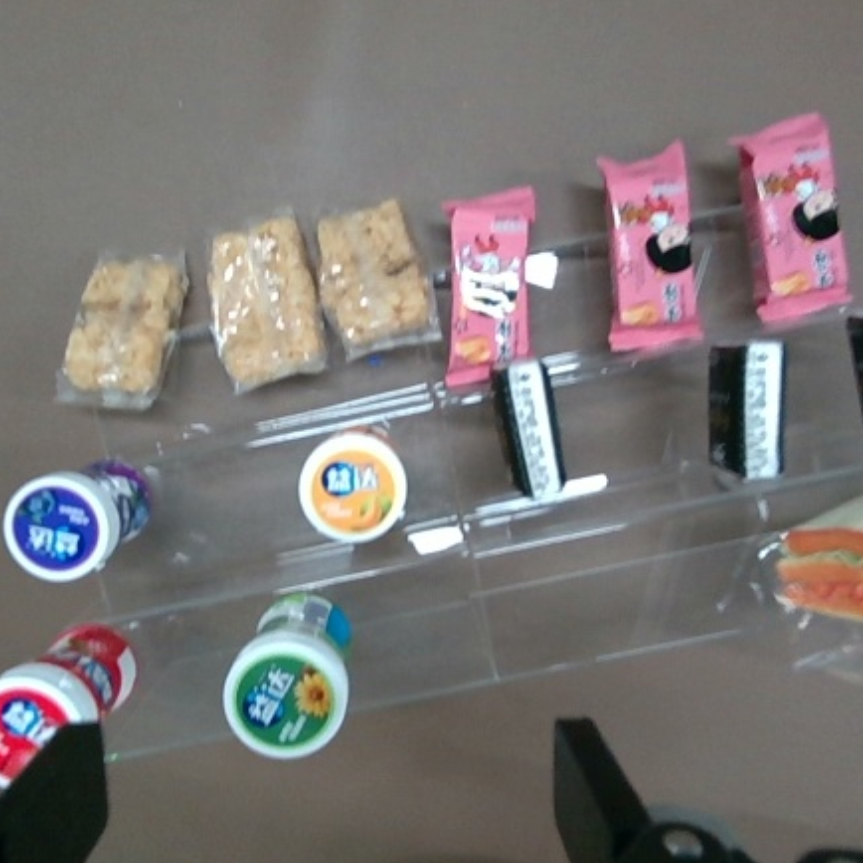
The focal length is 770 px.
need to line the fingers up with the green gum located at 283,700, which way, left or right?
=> I'd say left.
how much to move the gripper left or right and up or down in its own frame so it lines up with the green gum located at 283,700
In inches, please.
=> You'd move 1.4 inches left and 2.9 inches down.
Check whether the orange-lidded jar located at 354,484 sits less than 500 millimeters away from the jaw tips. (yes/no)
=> yes
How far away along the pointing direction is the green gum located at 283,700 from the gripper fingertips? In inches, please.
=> Approx. 6.8 inches.
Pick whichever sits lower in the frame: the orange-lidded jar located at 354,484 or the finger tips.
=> In the frame, the finger tips appear lower than the orange-lidded jar located at 354,484.
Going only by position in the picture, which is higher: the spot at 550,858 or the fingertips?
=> In the picture, the fingertips appear higher than the spot at 550,858.
